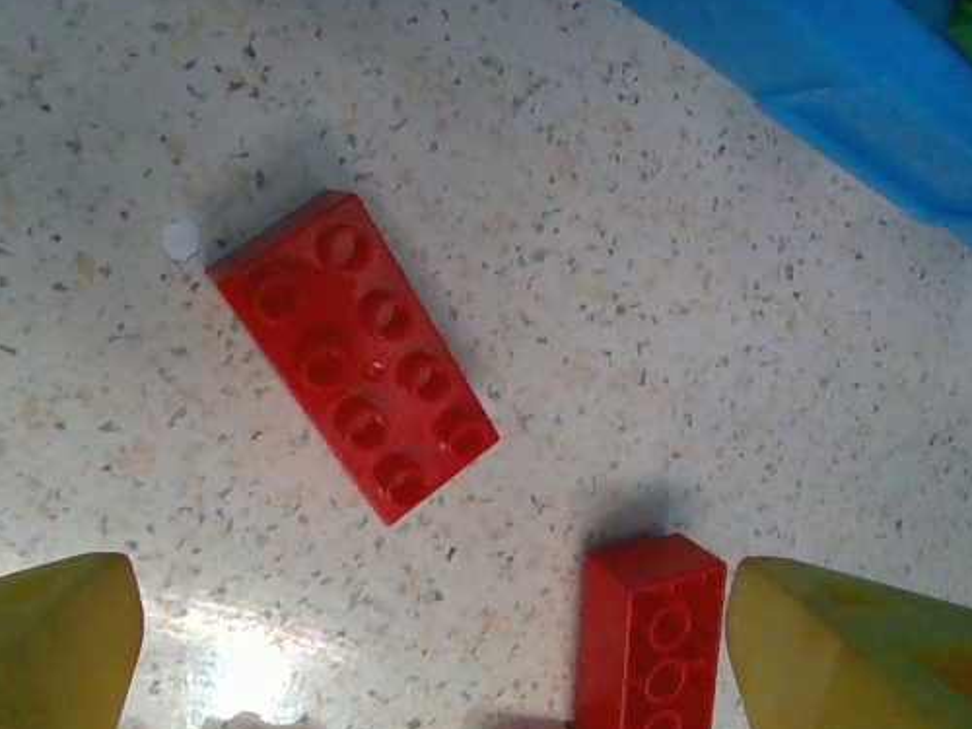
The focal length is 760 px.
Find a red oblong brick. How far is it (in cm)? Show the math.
Position in the image: (354, 354)
Endpoints: (296, 398), (427, 311)
Apparent size = sqrt((427 - 296)**2 + (398 - 311)**2) = 157 px
Real size ~ 3.1 cm
Depth = focal length * real size / apparent size = 760 * 3.1 / 157 = 15.0 cm
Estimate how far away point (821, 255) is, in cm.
22.0
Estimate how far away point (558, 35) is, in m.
0.174
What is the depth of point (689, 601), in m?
0.194
